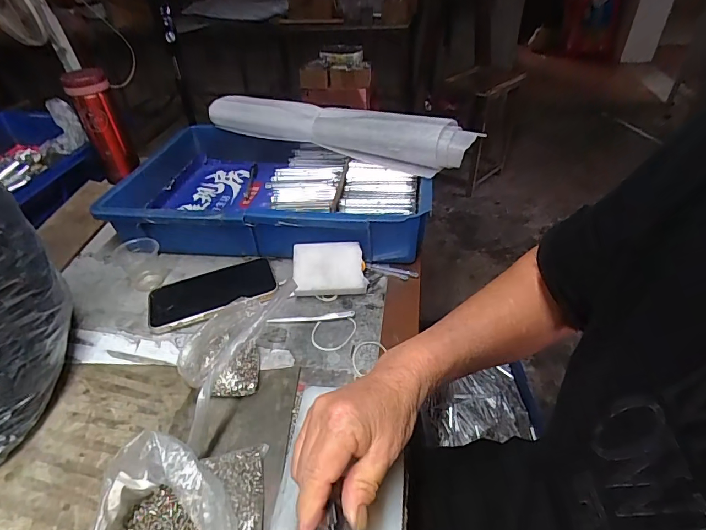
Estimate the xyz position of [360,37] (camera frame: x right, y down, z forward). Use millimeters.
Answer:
(27, -822, 1516)

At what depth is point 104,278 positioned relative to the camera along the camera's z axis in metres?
0.533

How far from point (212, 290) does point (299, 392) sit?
0.687 feet

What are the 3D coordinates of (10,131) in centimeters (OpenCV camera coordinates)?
(-65.4, -25.4, 80.1)

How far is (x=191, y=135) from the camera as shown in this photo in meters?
0.711

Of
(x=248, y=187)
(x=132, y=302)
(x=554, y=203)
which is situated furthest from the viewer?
(x=554, y=203)

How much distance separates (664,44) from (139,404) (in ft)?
9.194

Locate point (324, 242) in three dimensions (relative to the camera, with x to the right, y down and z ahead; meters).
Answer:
(-0.034, -0.027, 0.494)

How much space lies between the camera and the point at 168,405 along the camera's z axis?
387 mm

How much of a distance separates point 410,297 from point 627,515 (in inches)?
11.77

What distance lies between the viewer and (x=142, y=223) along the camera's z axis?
20.44 inches

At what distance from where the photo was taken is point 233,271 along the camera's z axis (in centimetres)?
52.8

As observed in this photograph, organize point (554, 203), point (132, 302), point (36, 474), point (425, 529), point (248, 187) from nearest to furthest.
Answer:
point (36, 474) → point (425, 529) → point (132, 302) → point (248, 187) → point (554, 203)

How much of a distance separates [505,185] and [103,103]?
1547 millimetres

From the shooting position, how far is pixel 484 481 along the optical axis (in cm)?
41.0

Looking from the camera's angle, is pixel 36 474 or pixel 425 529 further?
pixel 425 529

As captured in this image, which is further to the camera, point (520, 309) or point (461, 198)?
point (461, 198)

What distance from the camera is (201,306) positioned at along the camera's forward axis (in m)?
0.537

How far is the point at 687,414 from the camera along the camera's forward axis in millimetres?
183

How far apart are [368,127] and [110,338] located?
391 mm

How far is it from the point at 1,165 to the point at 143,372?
1.394 ft

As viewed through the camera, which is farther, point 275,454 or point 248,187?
point 248,187

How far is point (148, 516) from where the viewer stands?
0.300 m
